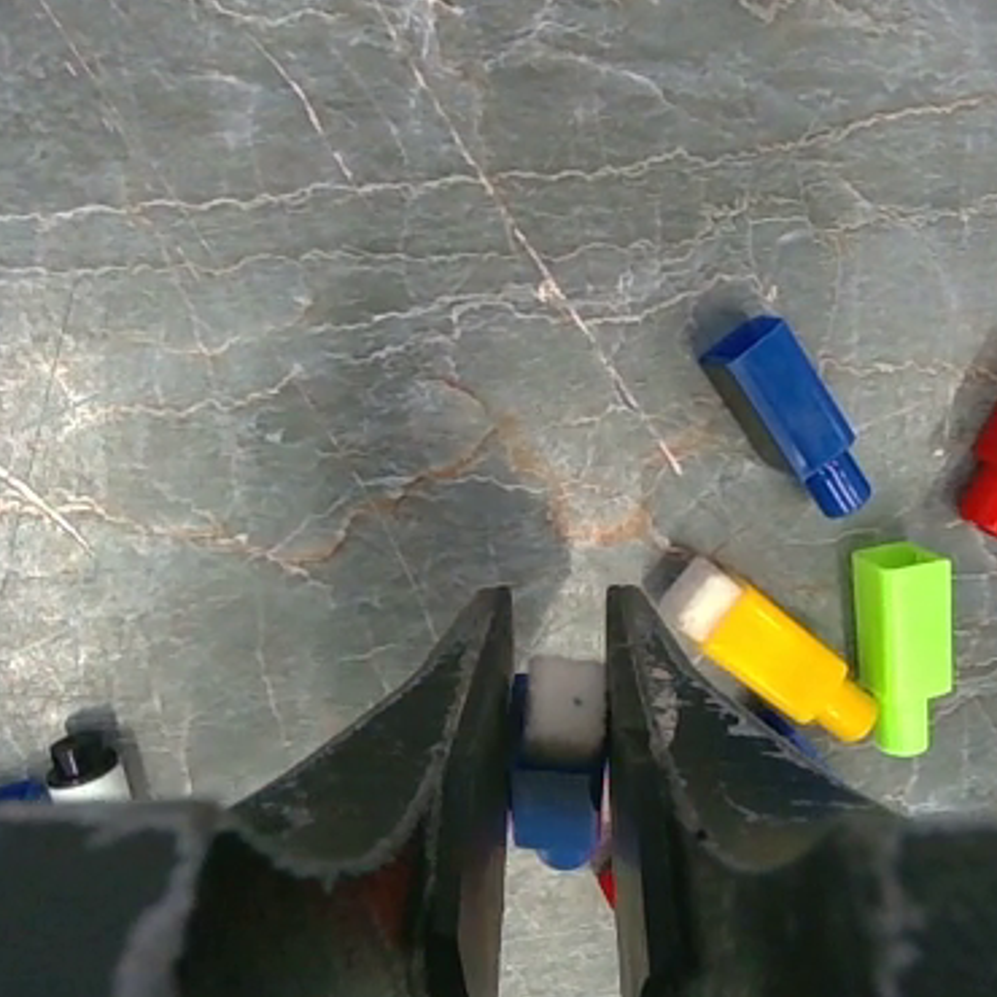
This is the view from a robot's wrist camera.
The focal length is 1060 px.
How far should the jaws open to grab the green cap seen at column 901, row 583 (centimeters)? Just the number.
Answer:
1.5
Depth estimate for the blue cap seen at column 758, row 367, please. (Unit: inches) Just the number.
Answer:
6.1
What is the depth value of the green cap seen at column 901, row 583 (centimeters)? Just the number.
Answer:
16.9
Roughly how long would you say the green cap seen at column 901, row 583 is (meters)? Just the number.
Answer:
0.036
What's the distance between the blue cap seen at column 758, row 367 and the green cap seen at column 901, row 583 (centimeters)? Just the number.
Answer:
4.4
